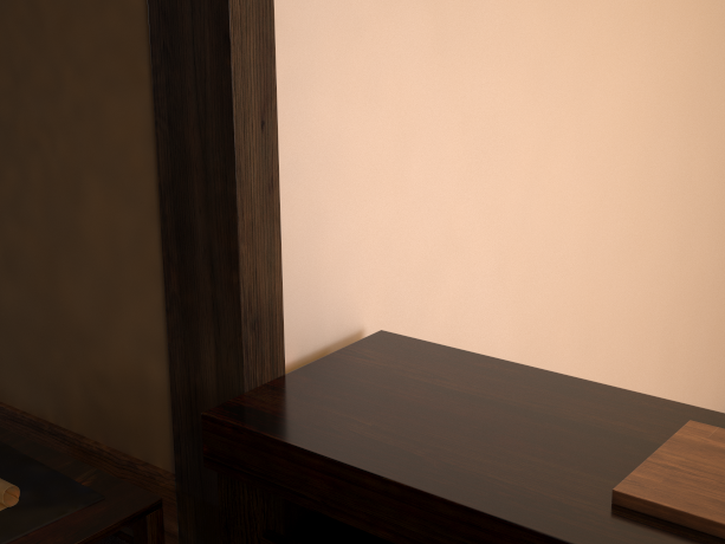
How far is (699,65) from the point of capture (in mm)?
3266

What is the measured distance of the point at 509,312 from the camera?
8.27 ft

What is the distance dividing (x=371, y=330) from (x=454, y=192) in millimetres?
374

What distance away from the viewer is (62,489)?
1.81 m

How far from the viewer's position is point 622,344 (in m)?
3.12

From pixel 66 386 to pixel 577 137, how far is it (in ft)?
4.58

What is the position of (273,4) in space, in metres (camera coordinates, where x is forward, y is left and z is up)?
(1.64, 0.14, 0.42)

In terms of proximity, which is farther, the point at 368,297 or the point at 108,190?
the point at 368,297

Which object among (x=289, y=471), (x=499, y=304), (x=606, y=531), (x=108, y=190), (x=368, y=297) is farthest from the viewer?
(x=499, y=304)

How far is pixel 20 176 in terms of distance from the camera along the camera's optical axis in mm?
2004

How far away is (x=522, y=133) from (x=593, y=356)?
81 cm

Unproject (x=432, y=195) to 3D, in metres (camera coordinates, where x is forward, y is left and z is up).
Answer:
(2.17, -0.14, 0.16)

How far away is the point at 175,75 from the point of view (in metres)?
1.66

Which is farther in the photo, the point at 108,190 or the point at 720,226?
the point at 720,226

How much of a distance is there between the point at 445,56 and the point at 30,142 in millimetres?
840

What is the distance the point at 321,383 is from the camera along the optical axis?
1.77 metres

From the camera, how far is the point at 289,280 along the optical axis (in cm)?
184

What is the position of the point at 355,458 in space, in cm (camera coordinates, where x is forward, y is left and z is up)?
(151, 1, -26)

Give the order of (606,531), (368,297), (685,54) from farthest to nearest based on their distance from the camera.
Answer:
1. (685,54)
2. (368,297)
3. (606,531)

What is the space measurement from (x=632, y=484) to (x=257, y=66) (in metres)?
0.82

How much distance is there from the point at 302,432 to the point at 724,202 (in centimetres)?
249

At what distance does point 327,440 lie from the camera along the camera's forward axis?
1.56 m

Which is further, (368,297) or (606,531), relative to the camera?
(368,297)
